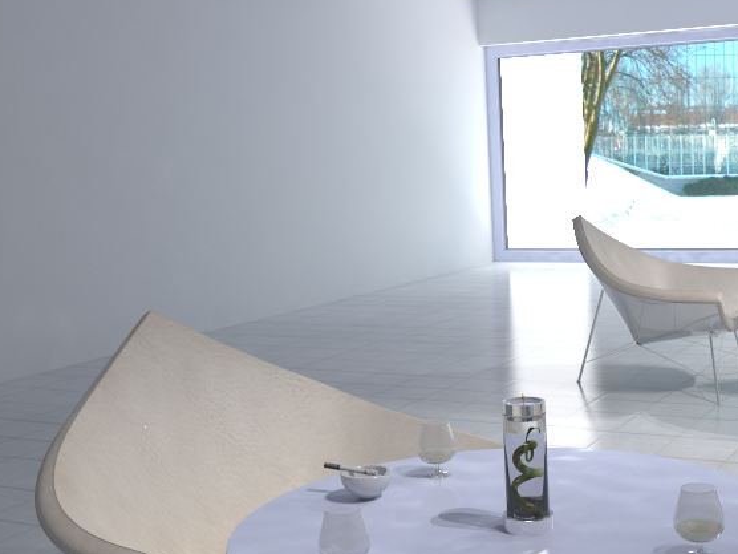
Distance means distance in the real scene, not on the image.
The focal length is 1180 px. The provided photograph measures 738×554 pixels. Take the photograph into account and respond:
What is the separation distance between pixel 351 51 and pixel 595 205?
4.19 meters

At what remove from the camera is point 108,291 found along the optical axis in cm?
682

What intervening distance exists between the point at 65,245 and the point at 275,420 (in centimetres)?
416

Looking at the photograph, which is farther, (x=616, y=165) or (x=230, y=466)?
(x=616, y=165)

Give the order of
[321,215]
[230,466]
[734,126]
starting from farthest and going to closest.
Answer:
[734,126]
[321,215]
[230,466]

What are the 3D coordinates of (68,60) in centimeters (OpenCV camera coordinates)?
(-162, -118, 652)

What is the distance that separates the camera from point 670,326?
4.78 meters

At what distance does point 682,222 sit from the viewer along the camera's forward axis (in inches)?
457

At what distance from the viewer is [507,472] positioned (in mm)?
1696

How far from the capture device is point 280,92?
26.7 feet

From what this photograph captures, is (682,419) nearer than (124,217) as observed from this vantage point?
Yes

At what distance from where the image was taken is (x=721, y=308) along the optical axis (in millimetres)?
4591

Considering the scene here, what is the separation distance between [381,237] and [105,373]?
6.81 meters

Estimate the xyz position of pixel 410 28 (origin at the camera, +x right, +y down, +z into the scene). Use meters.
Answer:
(0.34, -2.04, 9.60)

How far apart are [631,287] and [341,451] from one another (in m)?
2.37

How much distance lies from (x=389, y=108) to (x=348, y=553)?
26.2ft

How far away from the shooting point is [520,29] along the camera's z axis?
1038cm

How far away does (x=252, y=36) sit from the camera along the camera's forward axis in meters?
7.86

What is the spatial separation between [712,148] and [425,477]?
10.0 m

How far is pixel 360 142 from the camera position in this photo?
899 cm

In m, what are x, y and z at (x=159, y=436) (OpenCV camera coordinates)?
(-0.43, 0.33, 2.52)

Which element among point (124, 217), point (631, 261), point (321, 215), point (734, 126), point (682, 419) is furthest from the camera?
point (734, 126)

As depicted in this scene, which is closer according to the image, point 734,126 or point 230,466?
point 230,466
